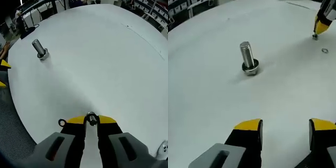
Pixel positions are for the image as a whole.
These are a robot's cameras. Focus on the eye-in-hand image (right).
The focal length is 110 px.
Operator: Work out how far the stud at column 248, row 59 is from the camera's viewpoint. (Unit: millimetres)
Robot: It's 214 millimetres away.
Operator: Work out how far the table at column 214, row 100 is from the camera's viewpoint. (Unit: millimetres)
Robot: It's 223 millimetres away.
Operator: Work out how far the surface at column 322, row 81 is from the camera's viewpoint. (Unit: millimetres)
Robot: It's 192 millimetres away.
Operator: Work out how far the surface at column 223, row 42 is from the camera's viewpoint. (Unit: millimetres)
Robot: It's 354 millimetres away.
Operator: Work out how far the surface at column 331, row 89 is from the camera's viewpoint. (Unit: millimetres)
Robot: It's 176 millimetres away.
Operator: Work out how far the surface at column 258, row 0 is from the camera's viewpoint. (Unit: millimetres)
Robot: It's 724 millimetres away.
